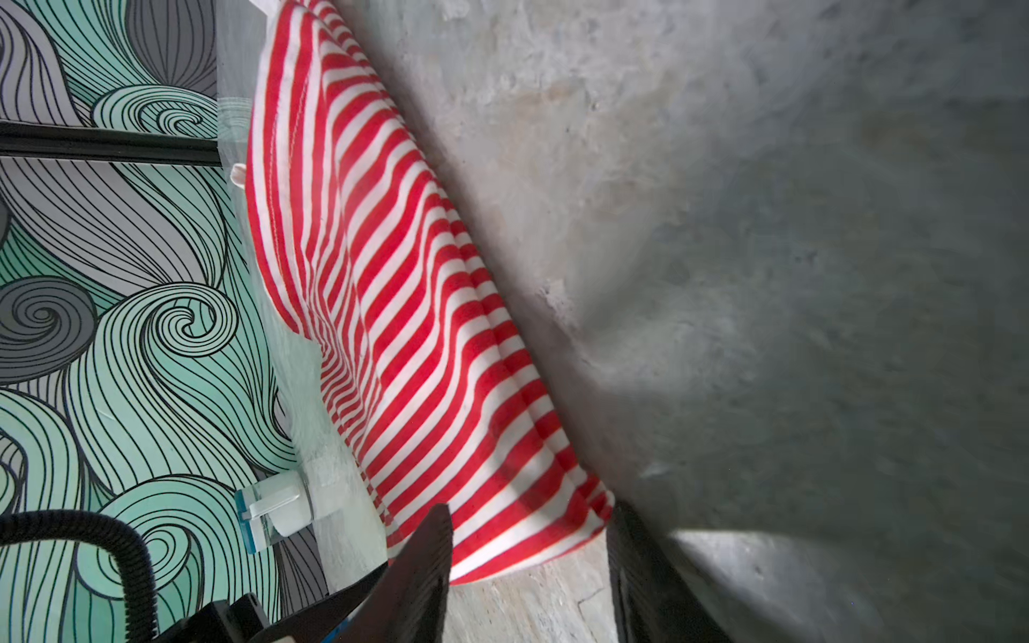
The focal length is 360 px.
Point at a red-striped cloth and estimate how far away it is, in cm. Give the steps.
Location: (373, 271)
Opposite edges: (258, 82), (524, 567)
Apparent span = sqrt((524 - 258)^2 + (567 - 82)^2) = 553 px
Actual span ≈ 20.0 cm
Distance = focal length * actual span / apparent span = 360 * 20.0 / 553 = 13.0 cm
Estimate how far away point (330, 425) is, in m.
0.349
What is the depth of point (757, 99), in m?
0.058
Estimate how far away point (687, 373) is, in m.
0.075
